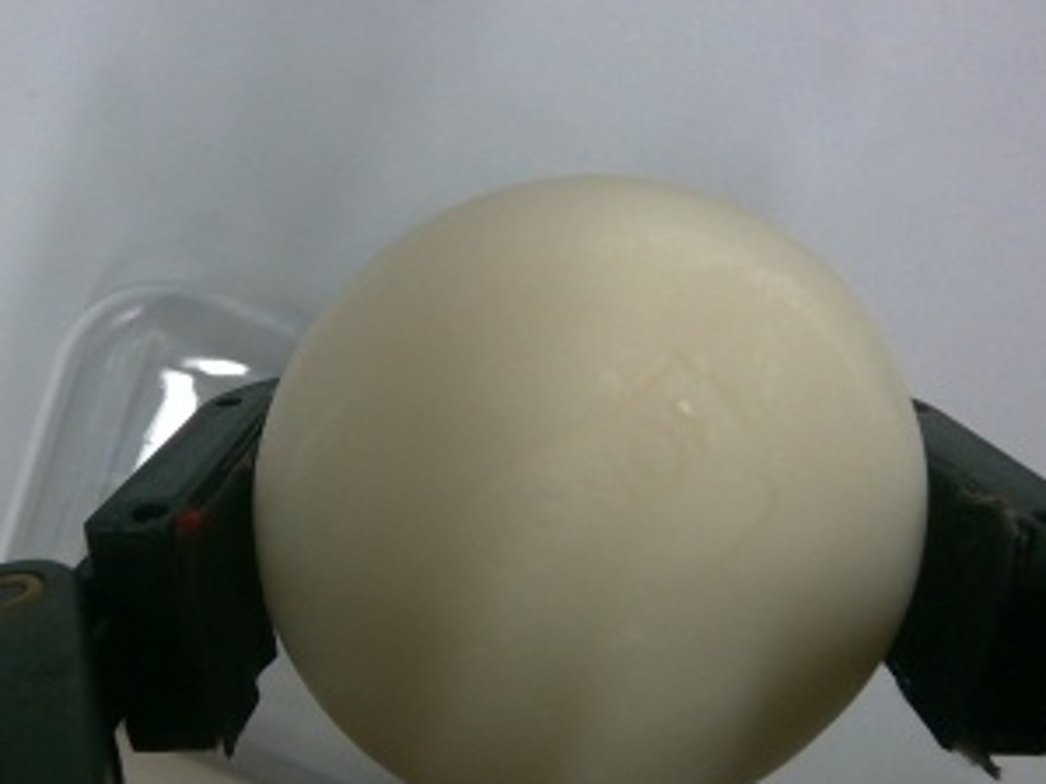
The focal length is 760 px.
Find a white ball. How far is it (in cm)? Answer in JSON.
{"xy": [596, 477], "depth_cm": 6.9}
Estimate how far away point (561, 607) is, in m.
0.07
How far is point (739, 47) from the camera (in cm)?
14.6
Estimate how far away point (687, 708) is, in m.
0.07
